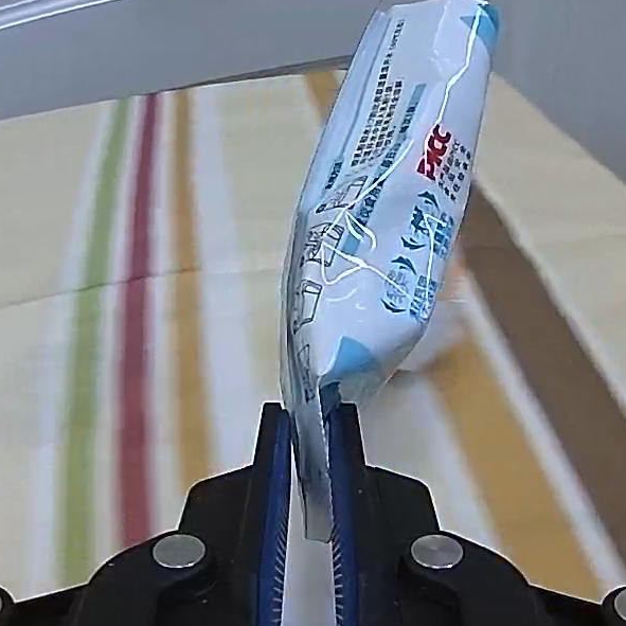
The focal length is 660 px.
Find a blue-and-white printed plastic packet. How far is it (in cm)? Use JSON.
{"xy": [389, 180], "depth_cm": 13.0}
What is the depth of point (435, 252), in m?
0.13
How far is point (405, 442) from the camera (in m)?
0.20
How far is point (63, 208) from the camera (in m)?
0.32
